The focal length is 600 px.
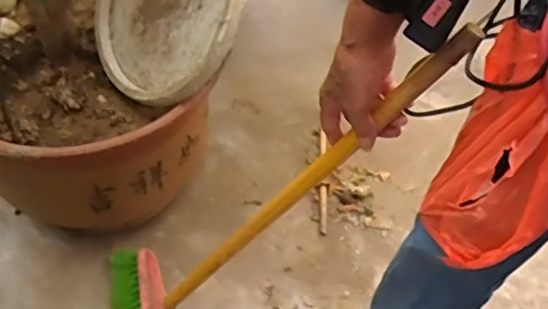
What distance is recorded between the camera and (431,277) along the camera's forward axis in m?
0.74

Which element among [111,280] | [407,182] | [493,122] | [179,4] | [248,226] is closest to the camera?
[493,122]

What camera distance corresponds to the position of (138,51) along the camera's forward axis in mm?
874

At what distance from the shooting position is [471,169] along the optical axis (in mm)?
483

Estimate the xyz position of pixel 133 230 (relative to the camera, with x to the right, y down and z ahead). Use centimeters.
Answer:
(-26.1, 14.0, 109.6)

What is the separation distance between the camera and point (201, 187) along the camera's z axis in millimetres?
1144

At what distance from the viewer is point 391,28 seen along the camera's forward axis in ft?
1.72

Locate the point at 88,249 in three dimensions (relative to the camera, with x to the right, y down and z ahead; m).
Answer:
(-0.334, 0.171, 1.063)

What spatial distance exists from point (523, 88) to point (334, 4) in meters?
1.11

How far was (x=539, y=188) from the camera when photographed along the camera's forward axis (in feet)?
1.51

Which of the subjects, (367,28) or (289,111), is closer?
(367,28)

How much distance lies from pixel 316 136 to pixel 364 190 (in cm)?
15.8

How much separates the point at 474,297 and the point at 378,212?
38.3 centimetres

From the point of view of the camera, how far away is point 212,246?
1076mm

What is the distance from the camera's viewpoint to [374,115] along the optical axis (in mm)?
566

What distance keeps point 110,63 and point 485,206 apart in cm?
60.5

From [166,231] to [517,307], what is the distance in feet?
2.08

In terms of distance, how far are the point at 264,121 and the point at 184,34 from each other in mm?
474

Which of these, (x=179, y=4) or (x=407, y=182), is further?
(x=407, y=182)

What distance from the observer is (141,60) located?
867 mm

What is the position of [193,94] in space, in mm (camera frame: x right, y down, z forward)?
(-108, -81, 795)

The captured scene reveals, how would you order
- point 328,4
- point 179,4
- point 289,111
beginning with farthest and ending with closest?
point 328,4
point 289,111
point 179,4

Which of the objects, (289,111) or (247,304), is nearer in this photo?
(247,304)
